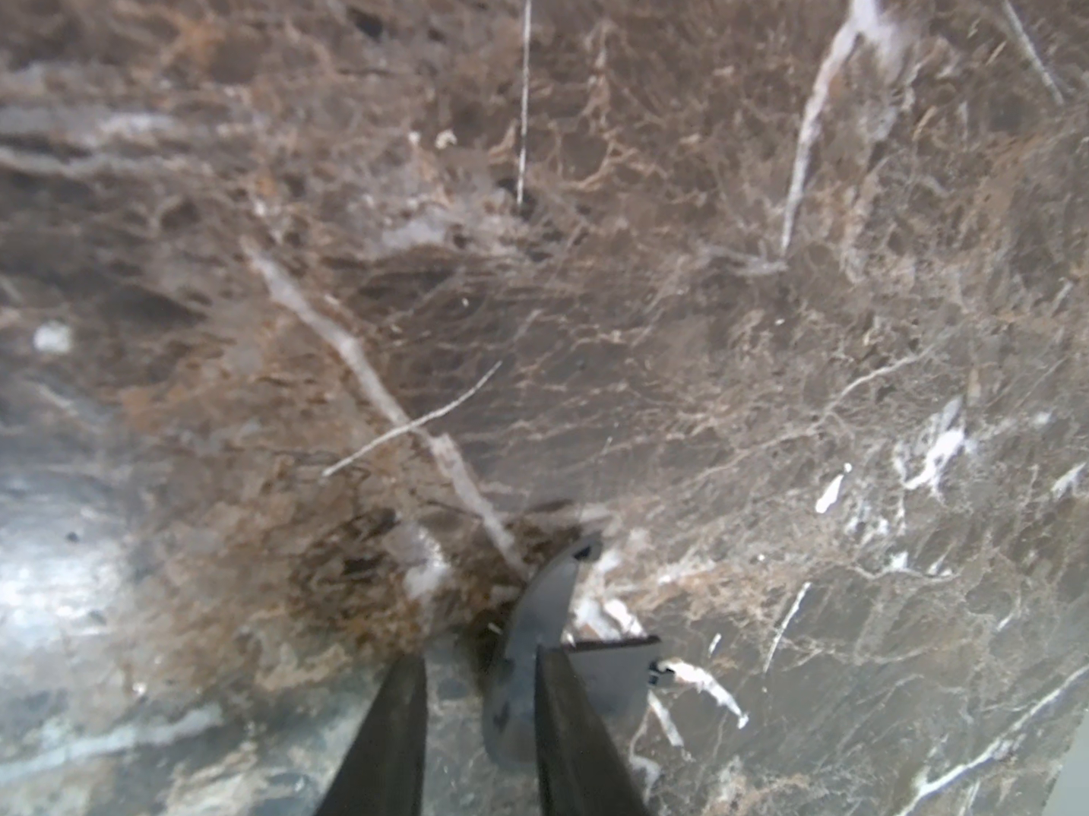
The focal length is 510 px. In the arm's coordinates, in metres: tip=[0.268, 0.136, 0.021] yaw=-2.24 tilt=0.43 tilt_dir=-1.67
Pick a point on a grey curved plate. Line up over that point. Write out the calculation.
Grey curved plate: at (543, 591)
Going straight down, the gripper lands at: (466, 644)
Gap right in the image ≈ 0.015 m
Gap up in the image ≈ 0.010 m
Image right, in the arm's axes = (cos(yaw), sin(yaw)) = (cos(-2.24), sin(-2.24)) = (-0.620, -0.784)
Image up, in the arm's axes = (-sin(yaw), cos(yaw)) = (0.784, -0.620)
Move = gap right · image right + gap up · image up = 0.015 · (-0.620, -0.784) + 0.010 · (0.784, -0.620) = (-0.001, -0.018) m
Target = tip + move = (0.268, 0.136) + (-0.001, -0.018) = (0.267, 0.118) m
Length of the move = √((-0.001)² + (-0.018)²) = 0.018 m
Lined up before moving (within 0.02 m)? 0.018 < 0.02, so yes
